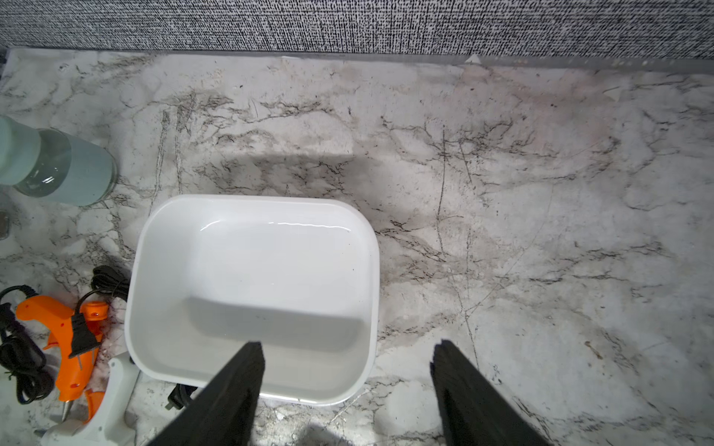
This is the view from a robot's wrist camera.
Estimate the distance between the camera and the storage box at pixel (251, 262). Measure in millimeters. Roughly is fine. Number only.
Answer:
297
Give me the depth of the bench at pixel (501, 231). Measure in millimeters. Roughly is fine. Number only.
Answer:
266
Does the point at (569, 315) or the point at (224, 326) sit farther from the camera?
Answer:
point at (224, 326)
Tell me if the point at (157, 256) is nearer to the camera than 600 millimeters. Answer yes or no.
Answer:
yes
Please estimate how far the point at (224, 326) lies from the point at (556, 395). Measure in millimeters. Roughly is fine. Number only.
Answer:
348
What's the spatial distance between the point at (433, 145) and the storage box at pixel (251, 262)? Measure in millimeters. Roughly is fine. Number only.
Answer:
250
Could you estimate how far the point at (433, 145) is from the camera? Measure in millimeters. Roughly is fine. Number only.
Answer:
291
